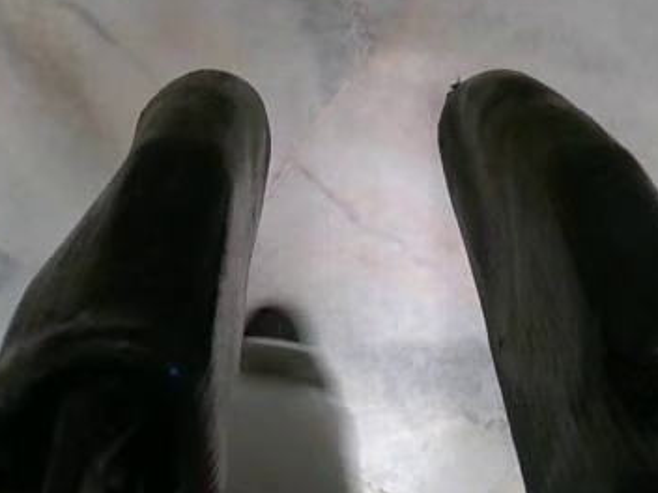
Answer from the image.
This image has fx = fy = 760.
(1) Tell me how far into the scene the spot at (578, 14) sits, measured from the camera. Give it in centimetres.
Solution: 65.7 centimeters or so.
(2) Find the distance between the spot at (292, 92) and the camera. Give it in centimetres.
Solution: Close to 64.7 centimeters.
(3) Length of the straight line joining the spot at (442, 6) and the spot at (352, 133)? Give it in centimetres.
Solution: Looks like 13.7 centimeters.
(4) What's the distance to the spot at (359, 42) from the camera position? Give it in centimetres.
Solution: Depth: 64.6 centimeters.
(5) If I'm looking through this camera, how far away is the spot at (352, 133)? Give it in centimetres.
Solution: Roughly 65.3 centimeters.
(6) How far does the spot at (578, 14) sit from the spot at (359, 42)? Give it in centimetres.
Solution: roughly 19.9 centimeters
